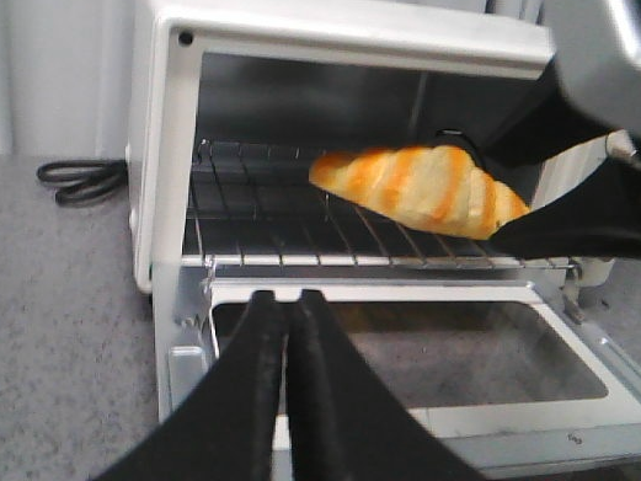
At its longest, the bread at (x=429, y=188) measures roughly 0.147 m.
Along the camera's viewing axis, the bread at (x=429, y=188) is 0.397 m out.
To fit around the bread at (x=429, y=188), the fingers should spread 0.056 m.
